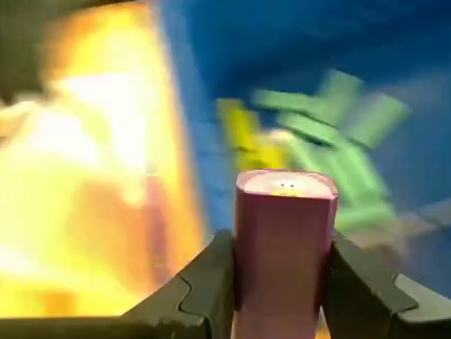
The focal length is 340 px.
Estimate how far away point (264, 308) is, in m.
0.09
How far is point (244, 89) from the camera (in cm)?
47.1
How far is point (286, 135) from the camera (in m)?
0.45
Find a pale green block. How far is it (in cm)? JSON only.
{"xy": [387, 111], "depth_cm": 43.7}
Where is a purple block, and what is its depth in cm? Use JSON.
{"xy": [286, 199], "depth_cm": 8.3}
